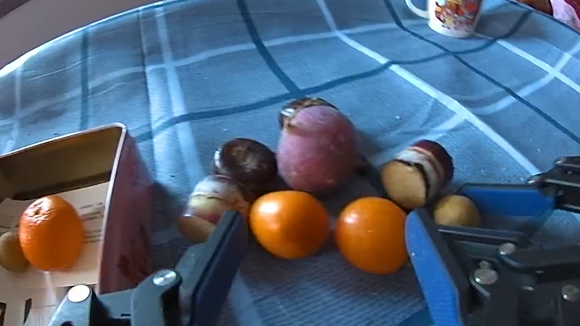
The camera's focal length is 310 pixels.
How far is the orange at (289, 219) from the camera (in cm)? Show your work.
True size ≈ 3.3 cm
Opposite edges: (289, 190), (289, 259)
Apparent size = 259 − 190 = 69 px
Depth = focal length × true size ÷ apparent size = 310 × 3.3 ÷ 69 = 14.8 cm
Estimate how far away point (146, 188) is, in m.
0.167
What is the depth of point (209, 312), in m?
0.072
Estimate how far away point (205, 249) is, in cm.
8.6
